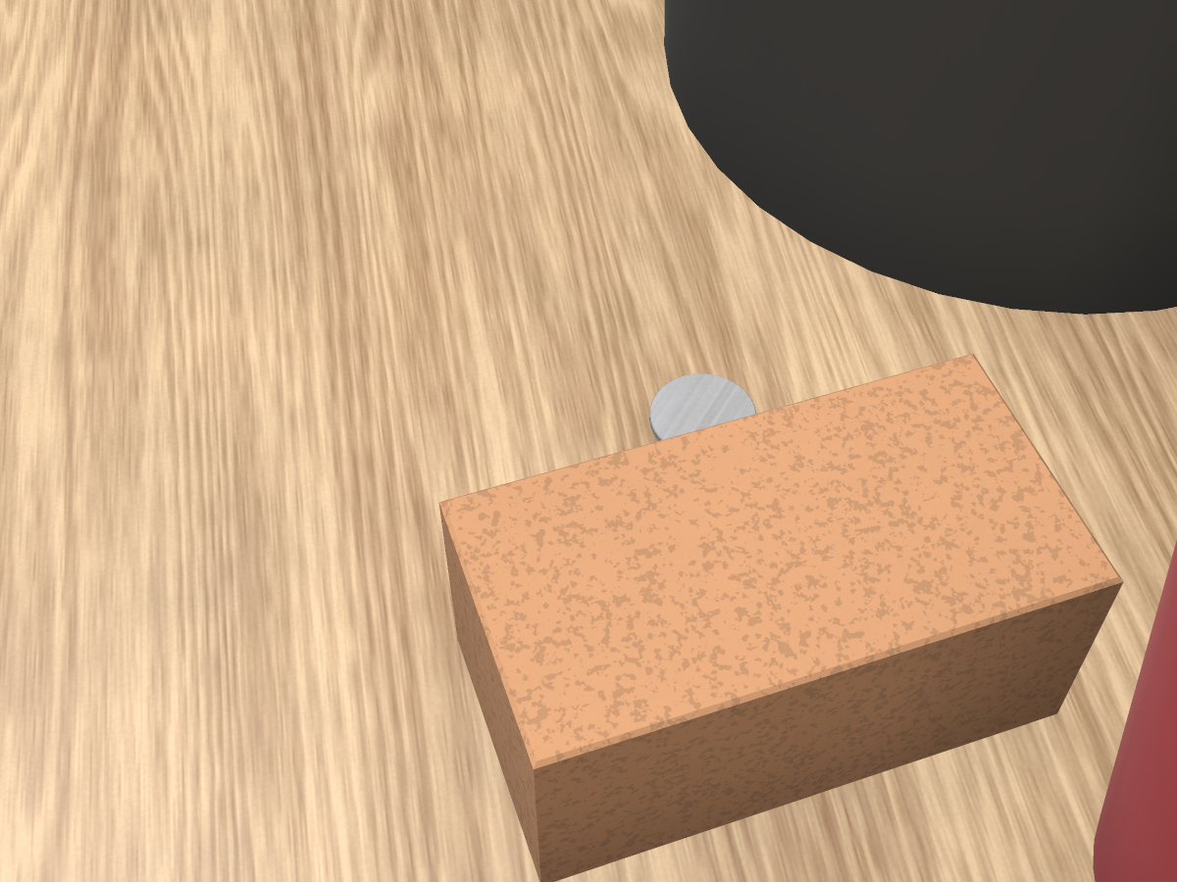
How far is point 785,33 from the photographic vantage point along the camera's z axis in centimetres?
33.9

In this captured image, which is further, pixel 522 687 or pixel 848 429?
pixel 848 429

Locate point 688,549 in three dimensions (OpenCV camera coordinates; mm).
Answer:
(17, 18, 264)

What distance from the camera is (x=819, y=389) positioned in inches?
13.72

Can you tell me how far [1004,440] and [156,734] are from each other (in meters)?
0.168

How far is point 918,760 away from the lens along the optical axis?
293mm

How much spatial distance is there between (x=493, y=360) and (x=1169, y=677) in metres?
0.180

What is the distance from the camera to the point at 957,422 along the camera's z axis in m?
0.281

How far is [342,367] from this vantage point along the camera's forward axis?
0.353 meters

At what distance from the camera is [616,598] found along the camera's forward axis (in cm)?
25.8

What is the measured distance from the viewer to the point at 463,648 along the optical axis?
0.987 ft

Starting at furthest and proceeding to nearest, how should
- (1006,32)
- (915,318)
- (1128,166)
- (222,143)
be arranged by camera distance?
(222,143)
(915,318)
(1128,166)
(1006,32)

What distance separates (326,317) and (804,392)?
0.112 meters

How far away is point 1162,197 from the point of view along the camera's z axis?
332 mm

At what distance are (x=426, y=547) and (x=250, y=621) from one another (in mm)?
39

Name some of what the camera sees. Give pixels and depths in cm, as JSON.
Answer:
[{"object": "box", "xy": [768, 610], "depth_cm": 25.7}]

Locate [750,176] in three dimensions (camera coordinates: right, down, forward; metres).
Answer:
(0.040, -0.065, 0.381)

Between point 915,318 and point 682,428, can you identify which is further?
point 915,318
